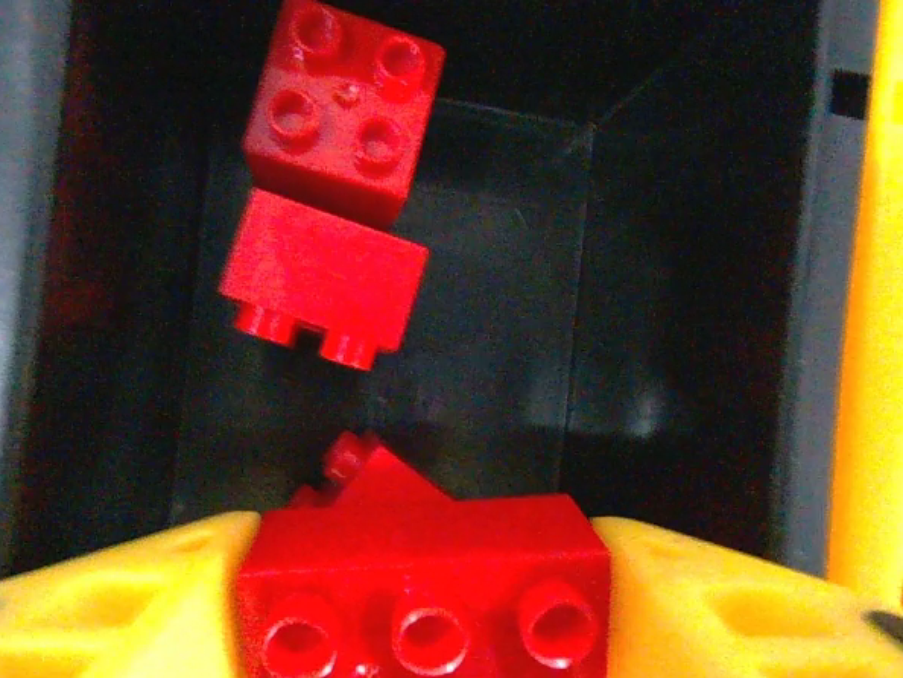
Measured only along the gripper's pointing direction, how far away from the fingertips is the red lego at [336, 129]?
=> 4.9 centimeters.
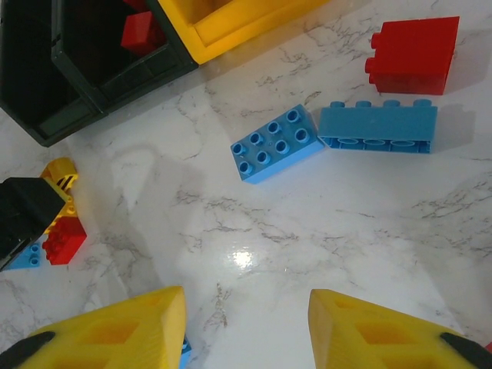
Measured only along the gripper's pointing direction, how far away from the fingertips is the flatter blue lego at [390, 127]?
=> 9.9 centimeters.
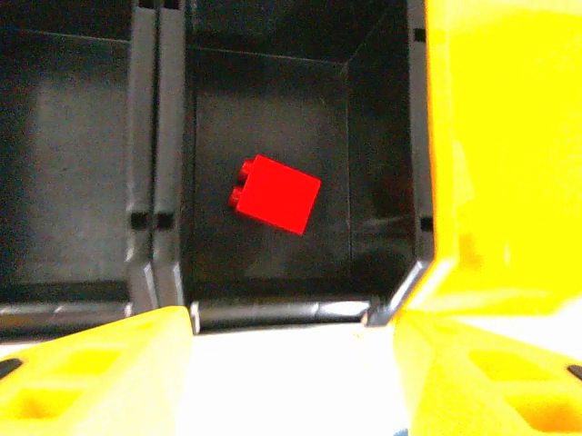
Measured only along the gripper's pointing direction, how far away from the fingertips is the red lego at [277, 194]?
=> 10.3 centimeters.
